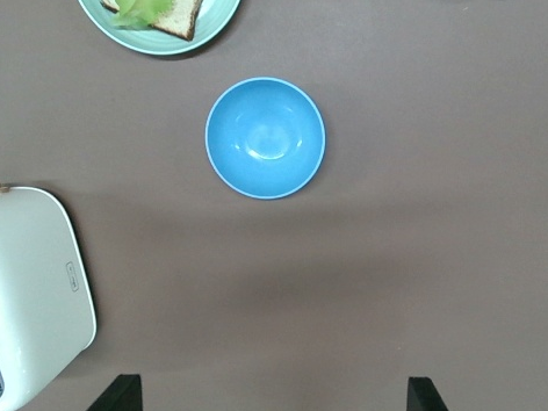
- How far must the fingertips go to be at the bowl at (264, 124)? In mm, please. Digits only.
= 408
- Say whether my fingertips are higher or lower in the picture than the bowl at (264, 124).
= lower
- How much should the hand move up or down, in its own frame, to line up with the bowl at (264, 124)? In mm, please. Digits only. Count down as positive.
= -138
